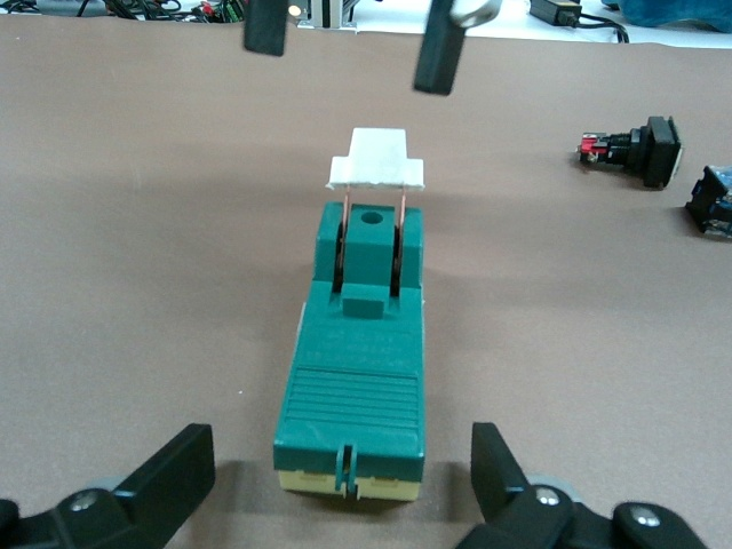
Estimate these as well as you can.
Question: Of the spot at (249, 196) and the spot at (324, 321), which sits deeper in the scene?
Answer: spot at (249, 196)

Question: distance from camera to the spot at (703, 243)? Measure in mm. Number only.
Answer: 259

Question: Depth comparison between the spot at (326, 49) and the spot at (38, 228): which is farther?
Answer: spot at (326, 49)

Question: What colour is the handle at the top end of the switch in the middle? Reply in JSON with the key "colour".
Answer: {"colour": "white"}

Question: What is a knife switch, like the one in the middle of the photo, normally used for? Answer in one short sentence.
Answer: It is used to connect or disconnect an electrical circuit by hand.

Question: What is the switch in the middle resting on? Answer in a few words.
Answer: On the brown work surface.

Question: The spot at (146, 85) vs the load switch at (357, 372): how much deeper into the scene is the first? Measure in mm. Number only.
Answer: 276

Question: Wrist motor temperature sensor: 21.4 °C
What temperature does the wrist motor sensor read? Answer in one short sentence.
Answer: The wrist motor sensor reads 21.4 °C.

